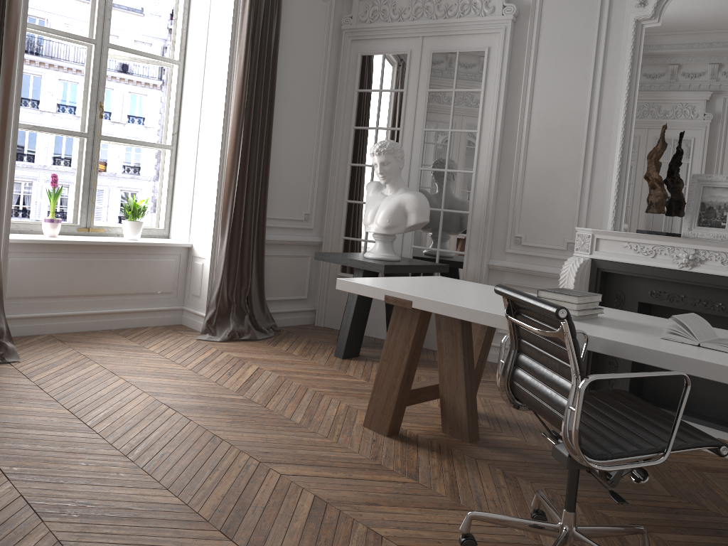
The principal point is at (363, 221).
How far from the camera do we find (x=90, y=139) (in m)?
4.96

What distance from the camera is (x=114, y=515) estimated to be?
218 centimetres

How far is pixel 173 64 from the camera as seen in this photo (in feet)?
17.7

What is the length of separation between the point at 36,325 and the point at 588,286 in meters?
3.88

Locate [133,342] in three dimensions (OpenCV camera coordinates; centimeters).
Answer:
(-167, 87, 455)

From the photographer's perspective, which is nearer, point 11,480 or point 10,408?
point 11,480

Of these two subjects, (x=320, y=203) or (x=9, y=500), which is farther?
(x=320, y=203)

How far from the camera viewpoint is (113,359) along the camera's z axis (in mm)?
4072

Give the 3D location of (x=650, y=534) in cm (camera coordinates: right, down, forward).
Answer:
(110, 120, 241)

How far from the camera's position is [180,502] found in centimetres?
231

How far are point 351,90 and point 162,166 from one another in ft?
5.97

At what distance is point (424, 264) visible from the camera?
4.79m

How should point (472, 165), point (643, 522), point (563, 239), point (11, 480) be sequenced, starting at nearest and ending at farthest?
1. point (11, 480)
2. point (643, 522)
3. point (563, 239)
4. point (472, 165)

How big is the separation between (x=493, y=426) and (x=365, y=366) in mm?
1243

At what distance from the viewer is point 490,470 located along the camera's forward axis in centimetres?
287

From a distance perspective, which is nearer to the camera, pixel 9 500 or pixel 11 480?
pixel 9 500

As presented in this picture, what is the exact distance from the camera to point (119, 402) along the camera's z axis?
3285 millimetres

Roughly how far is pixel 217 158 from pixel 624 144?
310 cm

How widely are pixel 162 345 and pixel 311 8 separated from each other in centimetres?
312

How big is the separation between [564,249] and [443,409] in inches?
79.2

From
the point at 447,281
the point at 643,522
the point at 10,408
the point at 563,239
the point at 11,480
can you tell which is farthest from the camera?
the point at 563,239

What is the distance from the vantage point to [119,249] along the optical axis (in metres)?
4.89

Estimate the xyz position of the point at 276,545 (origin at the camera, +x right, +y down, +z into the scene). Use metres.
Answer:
(-0.29, 1.07, 2.09)
